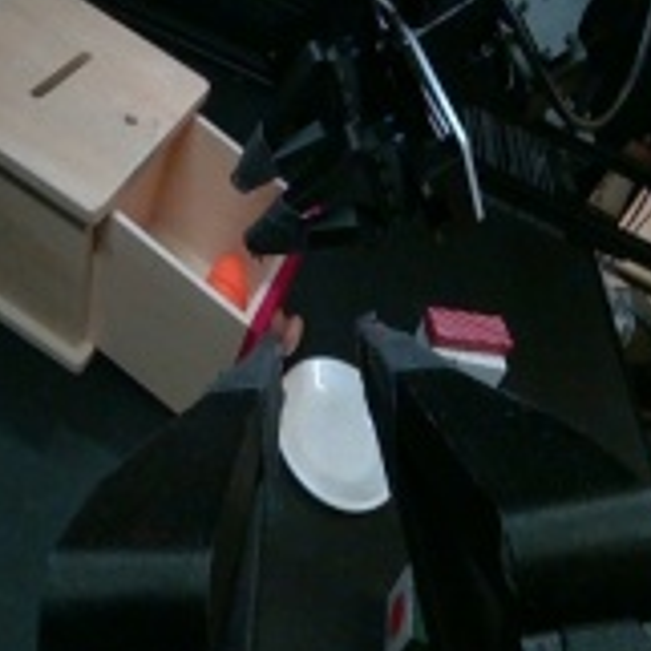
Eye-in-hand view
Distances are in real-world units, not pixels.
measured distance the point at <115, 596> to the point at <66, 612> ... 5 millimetres
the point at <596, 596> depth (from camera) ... 75 millimetres
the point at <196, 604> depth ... 71 millimetres
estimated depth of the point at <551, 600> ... 75 millimetres
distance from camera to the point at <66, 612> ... 71 millimetres
